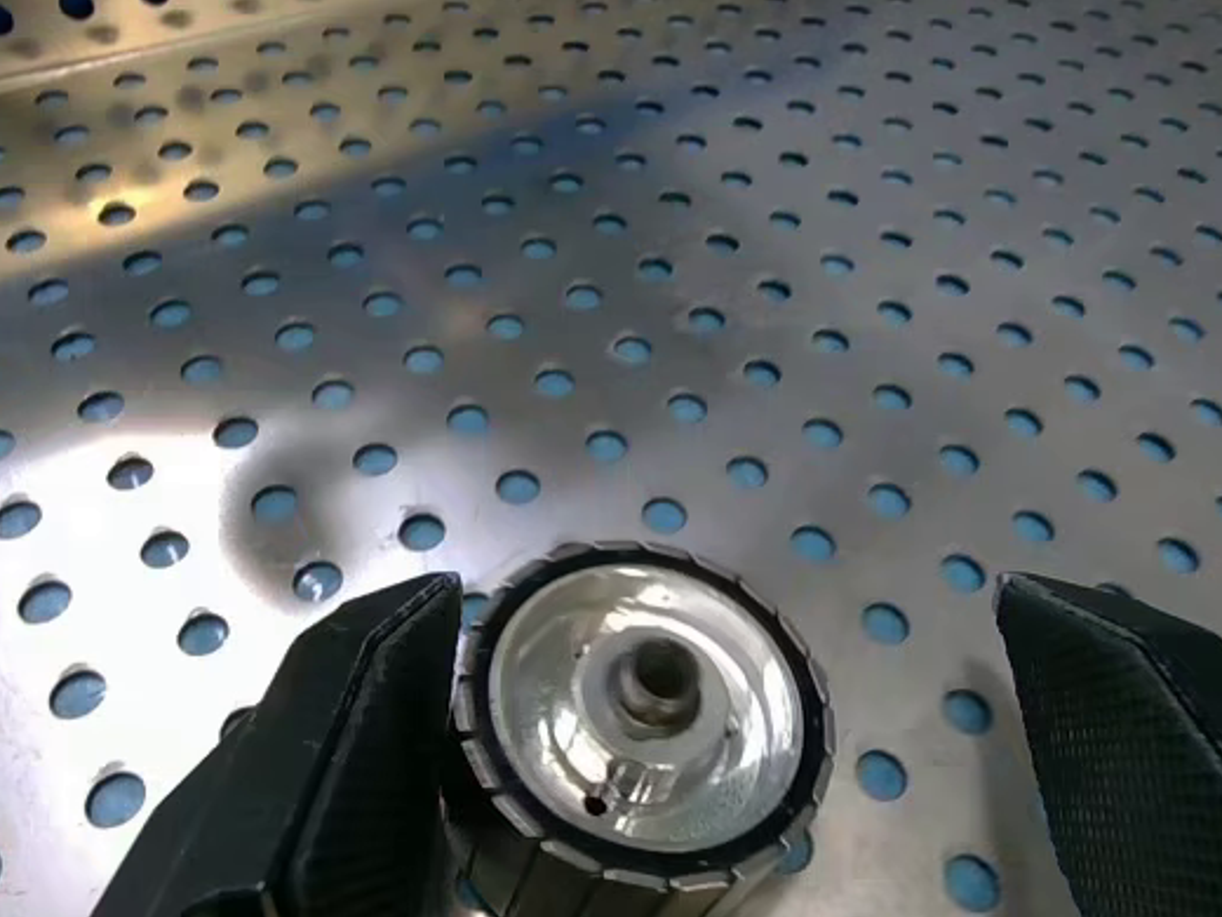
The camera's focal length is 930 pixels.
Q: What would you say the width of the metal roller is?
(A) 0.04 m
(B) 0.03 m
(C) 0.06 m
A: A
